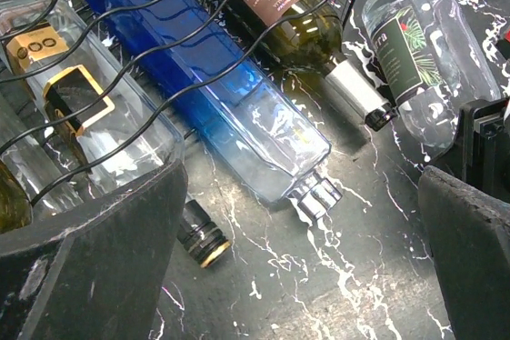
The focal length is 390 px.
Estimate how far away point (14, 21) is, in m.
0.317
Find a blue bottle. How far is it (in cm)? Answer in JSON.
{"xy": [252, 126], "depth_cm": 31.5}
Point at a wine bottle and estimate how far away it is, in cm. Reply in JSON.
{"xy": [303, 44], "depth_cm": 35.9}
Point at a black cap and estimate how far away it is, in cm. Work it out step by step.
Location: (201, 237)
Edge pixels: (184, 246), (212, 222)
Span in the image = √((212 − 184)² + (246 − 222)²) = 37 px
True span ≈ 2.7 cm
Distance from the camera = focal length × true span / span in the image = 390 × 2.7 / 37 = 28.5 cm
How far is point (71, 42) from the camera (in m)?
0.319
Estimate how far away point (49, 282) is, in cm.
7.4
